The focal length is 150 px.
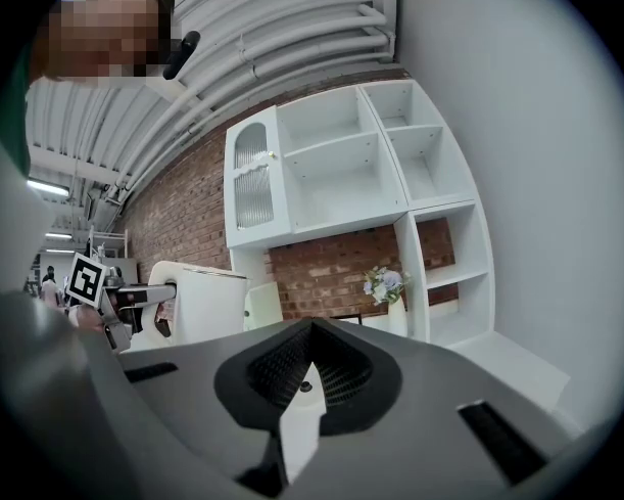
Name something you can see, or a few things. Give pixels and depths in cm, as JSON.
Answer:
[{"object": "kettle", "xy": [203, 300], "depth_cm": 24.2}]

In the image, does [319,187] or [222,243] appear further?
[222,243]

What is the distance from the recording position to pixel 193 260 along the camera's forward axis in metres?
1.128

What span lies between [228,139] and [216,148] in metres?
0.733

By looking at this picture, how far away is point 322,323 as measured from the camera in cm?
9.9

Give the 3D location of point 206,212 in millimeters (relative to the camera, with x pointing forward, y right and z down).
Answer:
(1097, -860, -302)

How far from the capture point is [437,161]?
524mm

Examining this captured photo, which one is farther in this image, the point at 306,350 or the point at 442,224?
the point at 442,224

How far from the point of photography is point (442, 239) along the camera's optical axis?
663 millimetres

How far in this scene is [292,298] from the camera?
34.78 inches

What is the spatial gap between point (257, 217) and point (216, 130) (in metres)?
1.423

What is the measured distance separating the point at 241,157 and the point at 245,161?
3.8 centimetres

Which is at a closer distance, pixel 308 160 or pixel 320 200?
pixel 308 160

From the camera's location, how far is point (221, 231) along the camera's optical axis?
1.045 metres

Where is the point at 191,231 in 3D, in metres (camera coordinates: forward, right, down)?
(1.146, -1.055, -0.152)

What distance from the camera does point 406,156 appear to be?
25.25 inches

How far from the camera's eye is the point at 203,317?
243mm

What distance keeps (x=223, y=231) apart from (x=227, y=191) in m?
0.515
